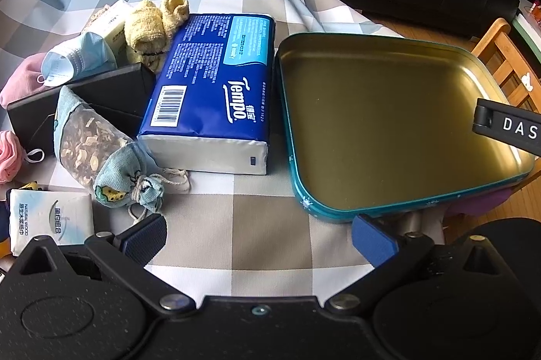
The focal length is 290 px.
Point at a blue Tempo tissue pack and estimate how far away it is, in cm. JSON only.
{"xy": [212, 91], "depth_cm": 21.3}
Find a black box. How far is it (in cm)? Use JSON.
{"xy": [104, 102], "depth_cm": 23.4}
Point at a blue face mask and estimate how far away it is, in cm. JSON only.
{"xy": [73, 60], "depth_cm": 20.1}
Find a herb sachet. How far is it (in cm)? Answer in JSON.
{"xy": [96, 153], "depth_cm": 19.8}
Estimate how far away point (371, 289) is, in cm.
6.3
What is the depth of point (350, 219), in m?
0.211
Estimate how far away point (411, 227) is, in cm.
22.9
